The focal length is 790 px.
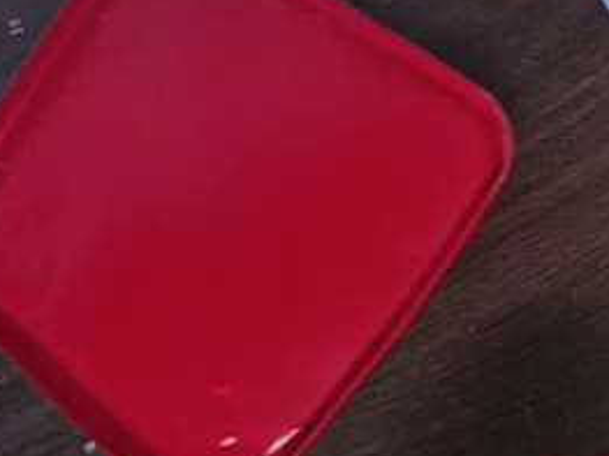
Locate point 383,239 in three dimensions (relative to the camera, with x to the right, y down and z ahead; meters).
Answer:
(0.028, 0.004, 0.275)

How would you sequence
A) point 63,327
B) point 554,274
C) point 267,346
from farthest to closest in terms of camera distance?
1. point 63,327
2. point 267,346
3. point 554,274

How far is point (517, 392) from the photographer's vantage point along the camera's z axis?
25.9 cm

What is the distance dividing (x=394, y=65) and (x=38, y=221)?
0.157 metres

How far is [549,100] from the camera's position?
10.45 inches

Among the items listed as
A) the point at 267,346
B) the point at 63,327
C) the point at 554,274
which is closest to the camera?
the point at 554,274

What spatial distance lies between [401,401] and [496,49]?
0.418 feet

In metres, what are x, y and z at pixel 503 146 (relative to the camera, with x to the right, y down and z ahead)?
(0.068, -0.027, 0.263)

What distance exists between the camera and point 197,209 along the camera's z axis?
0.967 ft

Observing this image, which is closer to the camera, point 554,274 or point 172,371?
point 554,274

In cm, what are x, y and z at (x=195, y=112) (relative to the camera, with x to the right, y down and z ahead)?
(-4.2, -4.5, 30.0)

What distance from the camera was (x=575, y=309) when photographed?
0.257 metres

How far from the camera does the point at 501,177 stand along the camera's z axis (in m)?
0.263

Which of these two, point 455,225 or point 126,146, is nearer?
point 455,225

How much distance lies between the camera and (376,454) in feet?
0.881

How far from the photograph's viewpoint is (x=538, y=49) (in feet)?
0.881

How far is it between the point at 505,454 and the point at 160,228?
0.499ft

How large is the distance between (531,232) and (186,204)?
0.128 m

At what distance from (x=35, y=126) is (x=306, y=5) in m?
0.125

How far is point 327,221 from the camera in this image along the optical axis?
0.923ft

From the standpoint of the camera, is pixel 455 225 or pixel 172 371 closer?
pixel 455 225

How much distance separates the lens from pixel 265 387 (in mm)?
280

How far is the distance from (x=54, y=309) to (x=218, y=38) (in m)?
0.127
